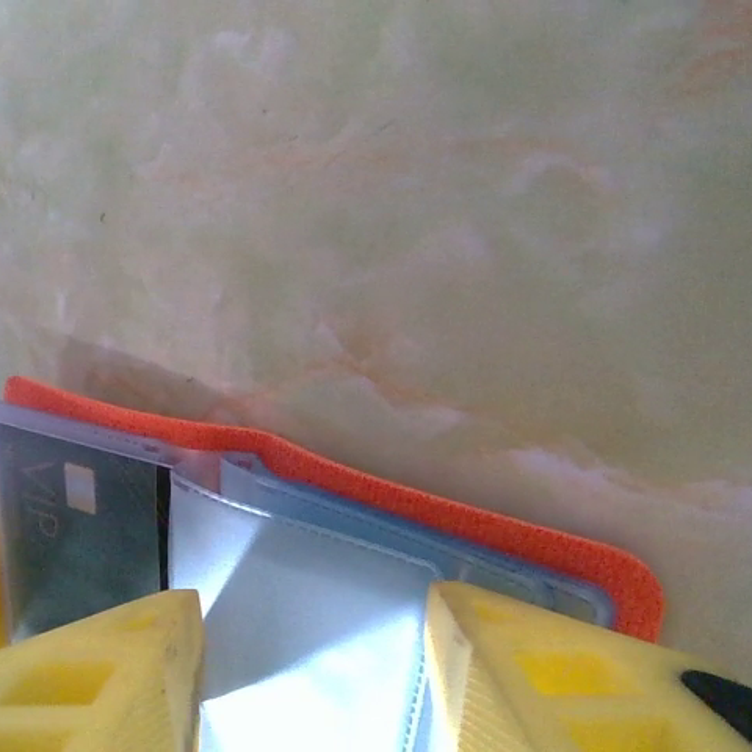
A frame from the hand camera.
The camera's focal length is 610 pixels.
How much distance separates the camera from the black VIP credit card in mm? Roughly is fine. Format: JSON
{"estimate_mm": 139}
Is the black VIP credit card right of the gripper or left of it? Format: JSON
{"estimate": "left"}
